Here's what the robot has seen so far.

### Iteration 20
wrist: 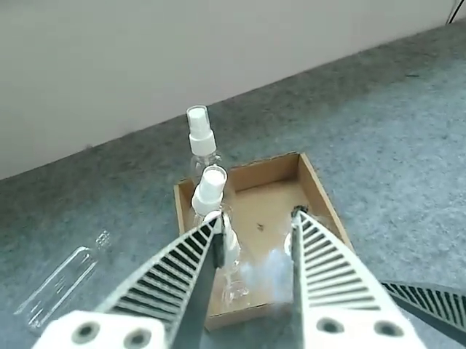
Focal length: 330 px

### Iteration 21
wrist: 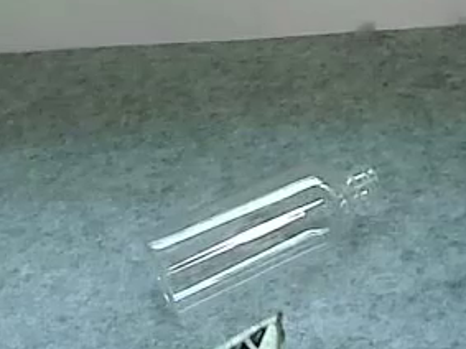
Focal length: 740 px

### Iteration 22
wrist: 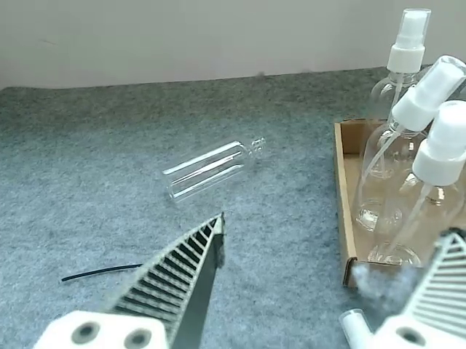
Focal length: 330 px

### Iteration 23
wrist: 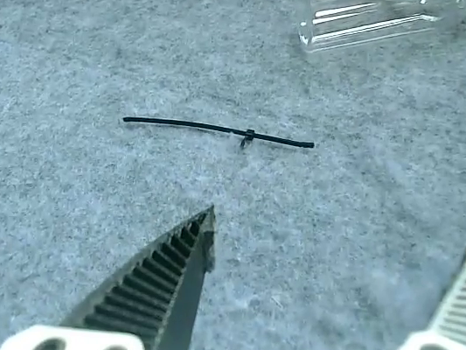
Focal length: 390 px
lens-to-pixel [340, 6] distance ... 26 cm.
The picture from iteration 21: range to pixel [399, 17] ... 48 cm.
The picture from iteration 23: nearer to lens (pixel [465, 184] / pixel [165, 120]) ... Pixel [465, 184].
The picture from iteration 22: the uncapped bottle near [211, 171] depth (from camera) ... 35 cm.
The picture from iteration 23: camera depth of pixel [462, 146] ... 20 cm.
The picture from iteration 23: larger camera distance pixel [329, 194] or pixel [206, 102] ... Pixel [206, 102].
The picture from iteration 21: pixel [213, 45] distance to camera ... 51 cm.
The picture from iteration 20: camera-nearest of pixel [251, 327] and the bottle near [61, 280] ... Pixel [251, 327].
